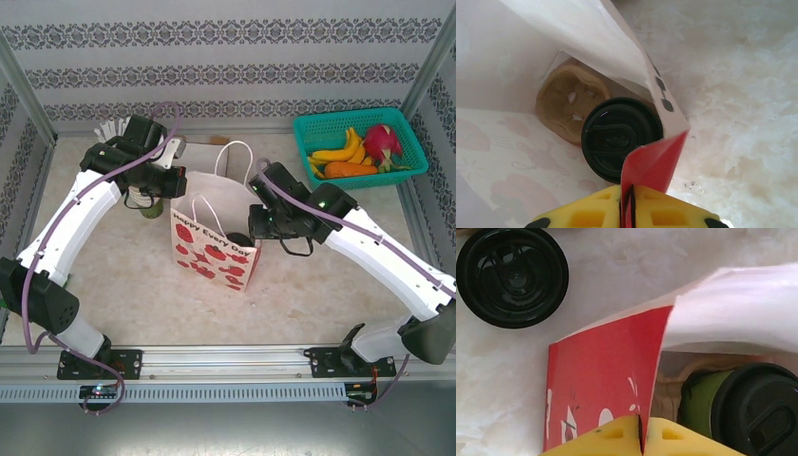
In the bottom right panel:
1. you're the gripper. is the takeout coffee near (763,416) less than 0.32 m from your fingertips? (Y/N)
Y
